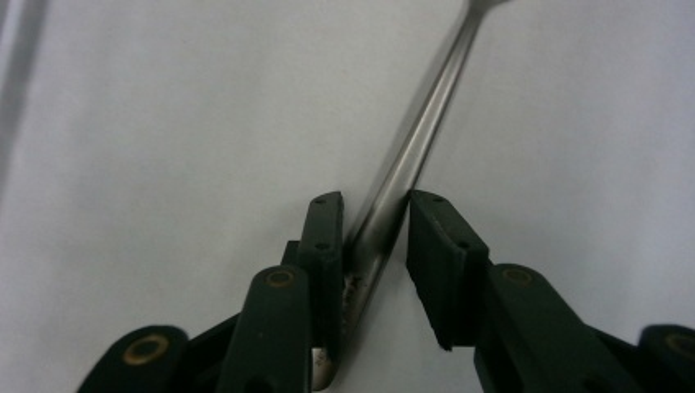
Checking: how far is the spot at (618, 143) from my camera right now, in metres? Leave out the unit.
0.112
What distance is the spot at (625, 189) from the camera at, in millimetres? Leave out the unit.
113
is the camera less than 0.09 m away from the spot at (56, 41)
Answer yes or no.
No.
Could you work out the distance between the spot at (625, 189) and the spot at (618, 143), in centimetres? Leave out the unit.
1.5
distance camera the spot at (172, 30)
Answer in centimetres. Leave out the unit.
11.1
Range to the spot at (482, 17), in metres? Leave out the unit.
0.112
